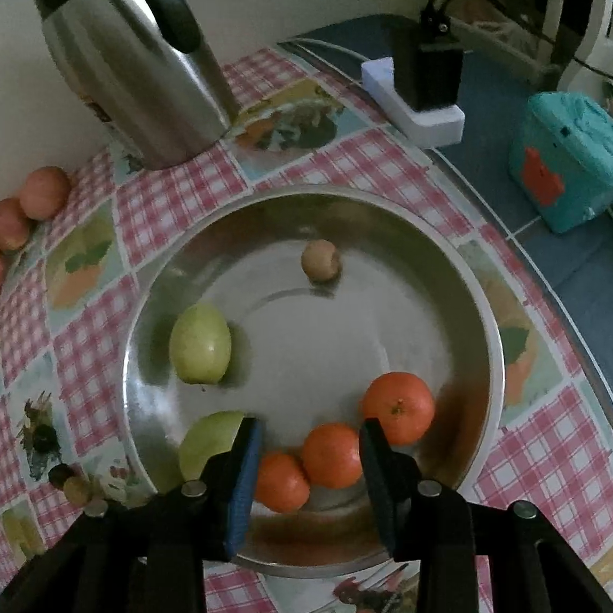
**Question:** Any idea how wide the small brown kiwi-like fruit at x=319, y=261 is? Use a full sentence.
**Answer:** From the image, the width of the small brown kiwi-like fruit at x=319, y=261 is estimated at 2.4cm.

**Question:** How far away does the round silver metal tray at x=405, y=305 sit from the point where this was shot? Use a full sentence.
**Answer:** Measured from the camera, the round silver metal tray at x=405, y=305 is 19.4cm away.

